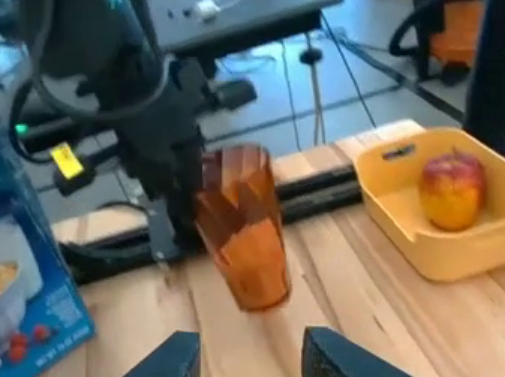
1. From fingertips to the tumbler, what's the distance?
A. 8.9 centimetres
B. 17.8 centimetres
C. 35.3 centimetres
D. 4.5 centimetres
C.
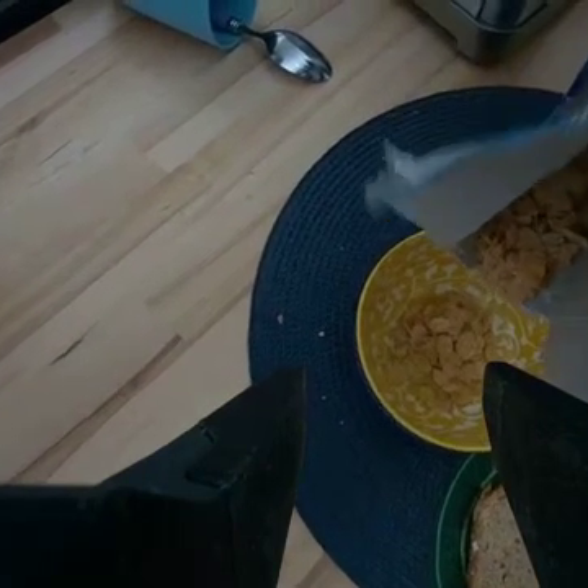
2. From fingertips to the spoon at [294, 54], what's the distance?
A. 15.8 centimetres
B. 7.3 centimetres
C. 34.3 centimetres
C.
